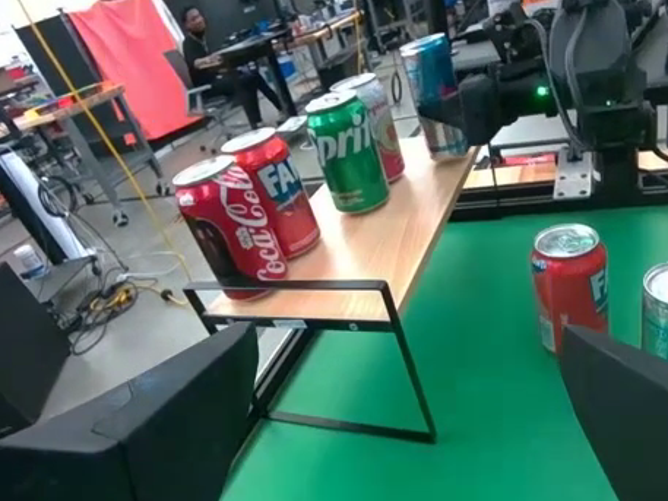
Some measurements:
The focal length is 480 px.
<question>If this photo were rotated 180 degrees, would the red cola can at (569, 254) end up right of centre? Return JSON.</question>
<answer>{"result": "no"}</answer>
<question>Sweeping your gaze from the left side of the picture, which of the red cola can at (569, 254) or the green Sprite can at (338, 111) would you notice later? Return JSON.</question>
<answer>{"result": "the red cola can"}</answer>
